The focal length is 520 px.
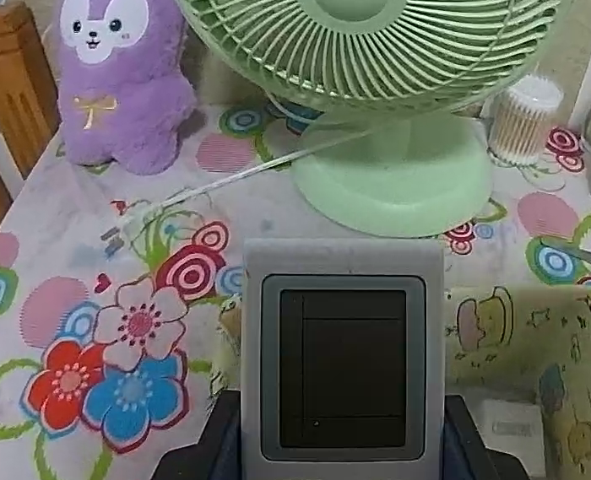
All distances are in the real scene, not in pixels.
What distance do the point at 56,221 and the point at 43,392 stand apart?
16.6 cm

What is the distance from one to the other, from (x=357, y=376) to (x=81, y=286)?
326 millimetres

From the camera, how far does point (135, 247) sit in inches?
15.77

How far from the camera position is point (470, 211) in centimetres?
40.2

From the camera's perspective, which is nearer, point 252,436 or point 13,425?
point 252,436

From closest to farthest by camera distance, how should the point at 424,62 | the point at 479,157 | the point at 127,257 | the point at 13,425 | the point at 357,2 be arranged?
the point at 357,2 → the point at 424,62 → the point at 13,425 → the point at 127,257 → the point at 479,157

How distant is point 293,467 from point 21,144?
554 mm

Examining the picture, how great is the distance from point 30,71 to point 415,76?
0.406m

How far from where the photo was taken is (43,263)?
39.3 centimetres

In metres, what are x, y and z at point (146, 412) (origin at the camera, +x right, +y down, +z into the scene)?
(-0.096, 0.108, 0.308)

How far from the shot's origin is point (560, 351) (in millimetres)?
262

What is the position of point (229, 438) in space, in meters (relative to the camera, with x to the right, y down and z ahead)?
(-0.014, 0.040, 0.100)

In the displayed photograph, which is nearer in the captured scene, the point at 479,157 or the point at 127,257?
the point at 127,257

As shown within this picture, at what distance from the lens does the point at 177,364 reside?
330mm

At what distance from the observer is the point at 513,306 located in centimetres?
24.4

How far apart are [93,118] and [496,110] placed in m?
0.361

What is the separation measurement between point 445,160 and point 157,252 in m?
0.245

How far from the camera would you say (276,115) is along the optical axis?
1.669 feet

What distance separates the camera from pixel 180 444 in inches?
11.53

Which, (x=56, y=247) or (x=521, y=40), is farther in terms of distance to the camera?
(x=56, y=247)

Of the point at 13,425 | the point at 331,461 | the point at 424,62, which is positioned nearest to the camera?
the point at 331,461

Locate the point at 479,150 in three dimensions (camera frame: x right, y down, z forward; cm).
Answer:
(16.1, -8.1, 43.4)

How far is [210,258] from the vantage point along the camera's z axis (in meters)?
0.388
